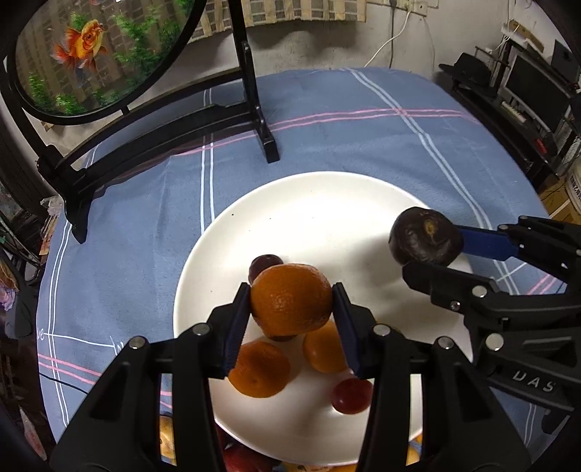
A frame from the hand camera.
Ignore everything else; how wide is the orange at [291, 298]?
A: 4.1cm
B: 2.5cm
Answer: A
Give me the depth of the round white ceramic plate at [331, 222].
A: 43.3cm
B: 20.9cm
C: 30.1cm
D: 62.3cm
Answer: B
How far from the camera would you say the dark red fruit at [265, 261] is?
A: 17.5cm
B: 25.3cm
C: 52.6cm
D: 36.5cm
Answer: A
